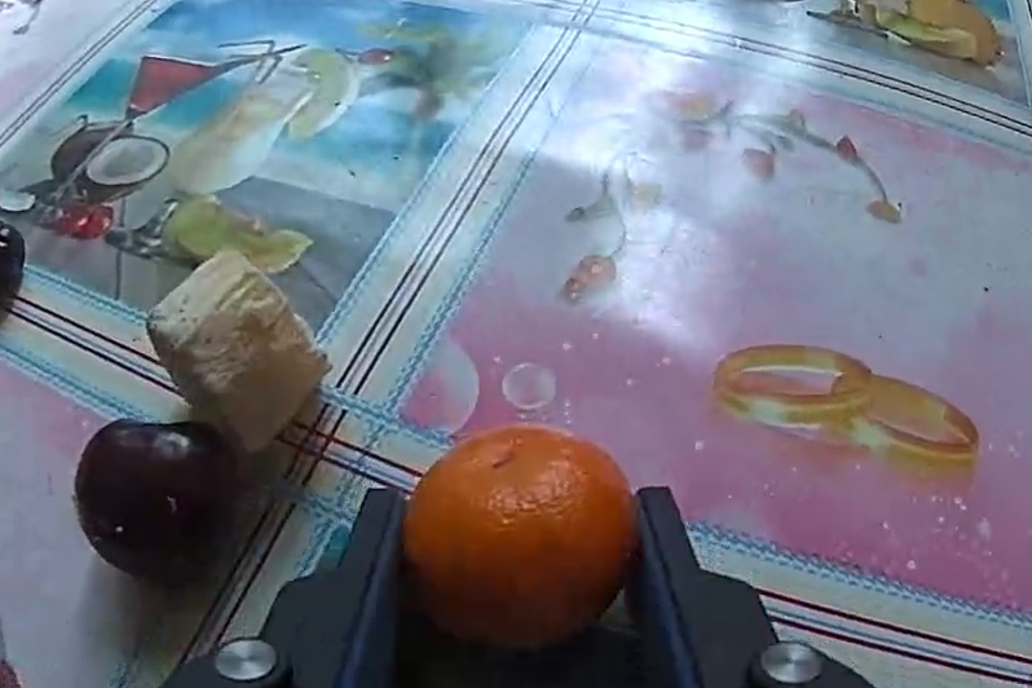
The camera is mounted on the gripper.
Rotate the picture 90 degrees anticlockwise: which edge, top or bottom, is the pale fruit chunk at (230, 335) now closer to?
bottom
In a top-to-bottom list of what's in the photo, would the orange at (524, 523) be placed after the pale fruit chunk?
yes
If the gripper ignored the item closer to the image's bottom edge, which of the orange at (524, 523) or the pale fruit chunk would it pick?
the pale fruit chunk
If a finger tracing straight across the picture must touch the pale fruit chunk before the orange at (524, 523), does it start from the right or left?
left
